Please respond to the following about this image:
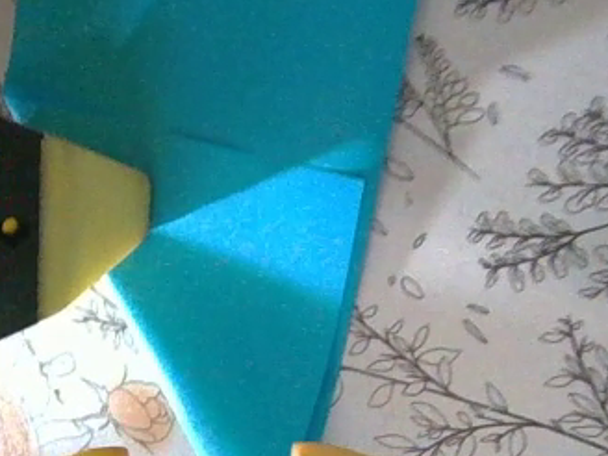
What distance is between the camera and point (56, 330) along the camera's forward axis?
182 millimetres

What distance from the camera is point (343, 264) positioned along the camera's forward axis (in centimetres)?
15.1

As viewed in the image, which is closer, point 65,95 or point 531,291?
point 531,291

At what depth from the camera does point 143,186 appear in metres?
0.160

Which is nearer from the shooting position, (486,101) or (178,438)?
(486,101)

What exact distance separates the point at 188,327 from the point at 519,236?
74 mm

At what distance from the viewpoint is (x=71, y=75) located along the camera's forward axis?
0.547 ft

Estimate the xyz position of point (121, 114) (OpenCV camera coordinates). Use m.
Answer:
(-0.042, -0.026, 0.164)

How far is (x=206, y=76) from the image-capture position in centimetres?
15.5

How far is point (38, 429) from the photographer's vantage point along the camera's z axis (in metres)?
0.189

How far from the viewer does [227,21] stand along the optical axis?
15.1cm

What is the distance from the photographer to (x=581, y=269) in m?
0.137

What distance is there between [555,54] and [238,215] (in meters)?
0.069

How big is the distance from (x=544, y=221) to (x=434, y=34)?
0.040 metres

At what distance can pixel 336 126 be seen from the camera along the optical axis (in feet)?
0.481

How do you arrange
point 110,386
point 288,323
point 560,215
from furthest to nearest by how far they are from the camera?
point 110,386
point 288,323
point 560,215

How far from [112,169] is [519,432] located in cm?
9.5

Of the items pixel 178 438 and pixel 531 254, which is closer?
pixel 531 254

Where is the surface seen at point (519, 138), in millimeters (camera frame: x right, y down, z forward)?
(39, -16, 137)

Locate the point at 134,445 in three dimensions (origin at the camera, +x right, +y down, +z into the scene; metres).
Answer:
(-0.043, 0.055, 0.179)

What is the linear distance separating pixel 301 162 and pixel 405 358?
0.045 metres

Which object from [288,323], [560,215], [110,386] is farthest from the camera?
[110,386]

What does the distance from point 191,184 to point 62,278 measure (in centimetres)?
3.9
